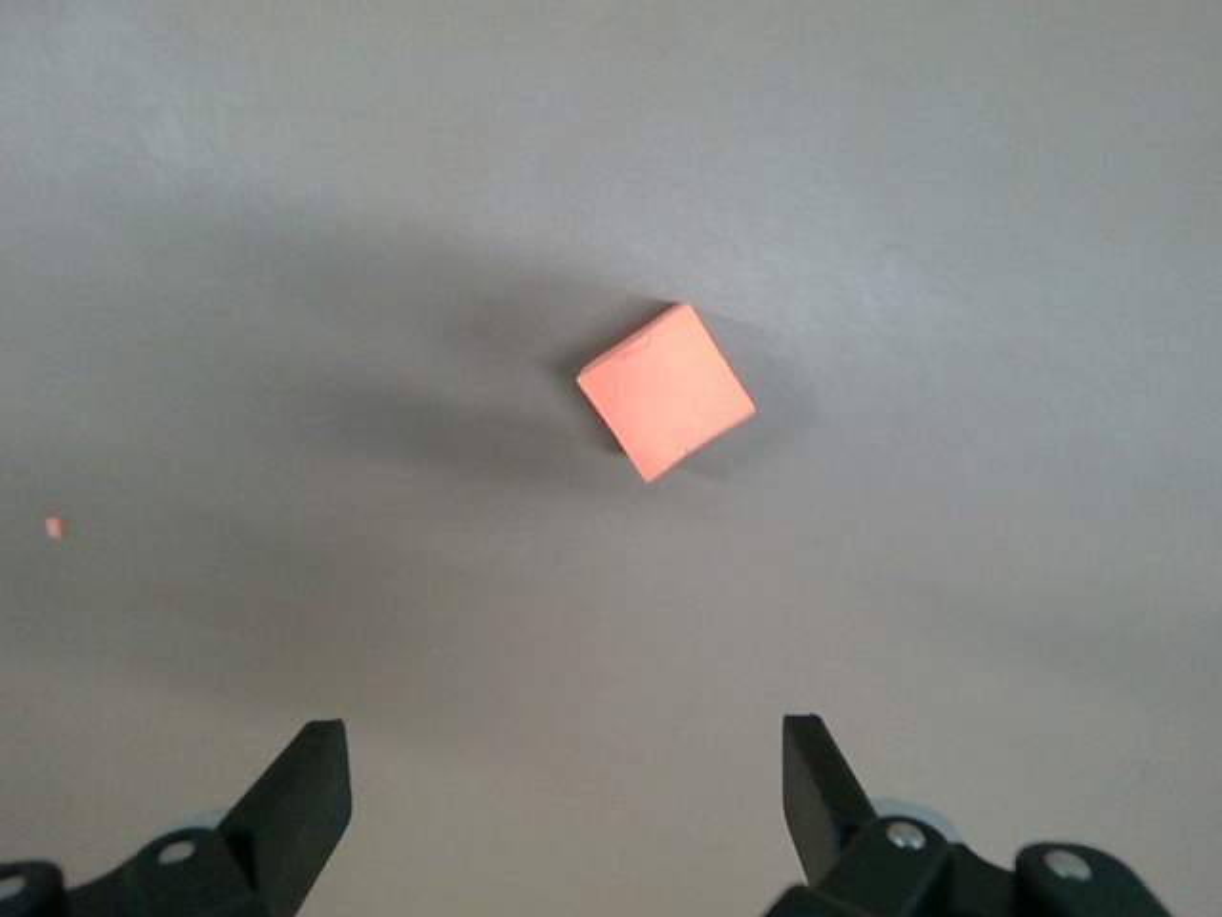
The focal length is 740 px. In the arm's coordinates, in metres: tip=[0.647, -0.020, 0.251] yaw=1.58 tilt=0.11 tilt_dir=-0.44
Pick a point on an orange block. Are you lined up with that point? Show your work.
Orange block: at (663, 386)
Spot straight below the gripper: (614, 469)
Offset right in the image ≈ 0.025 m
Offset up in the image ≈ 0.053 m
Image right, in the arm's axes = (cos(yaw), sin(yaw)) = (cos(1.58), sin(1.58)) = (-0.009, 1.000)
Image up, in the arm's axes = (-sin(yaw), cos(yaw)) = (-1.000, -0.009)
Move = offset right × image right + offset up × image up = 0.025 × (-0.009, 1.000) + 0.053 × (-1.000, -0.009) = (-0.053, 0.025) m
Target = tip + move = (0.647, -0.020) + (-0.053, 0.025) = (0.594, 0.005) m
Distance to move = √((-0.053)² + 0.025²) = 0.059 m
Lined up (within 0.02 m)? 0.059 ≥ 0.02, so no
